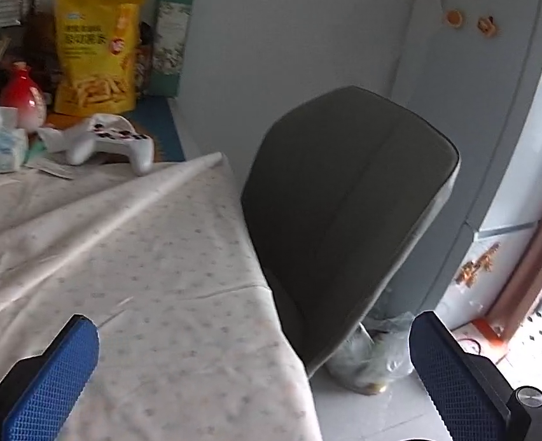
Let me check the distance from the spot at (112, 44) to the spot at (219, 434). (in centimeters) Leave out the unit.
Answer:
76.8
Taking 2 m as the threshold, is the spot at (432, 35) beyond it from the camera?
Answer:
No
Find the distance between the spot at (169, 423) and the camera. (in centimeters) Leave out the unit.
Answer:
29.9
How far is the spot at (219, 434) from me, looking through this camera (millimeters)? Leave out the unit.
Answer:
300
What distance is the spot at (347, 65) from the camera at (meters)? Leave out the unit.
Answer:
1.176
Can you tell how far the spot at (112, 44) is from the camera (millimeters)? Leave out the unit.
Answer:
732
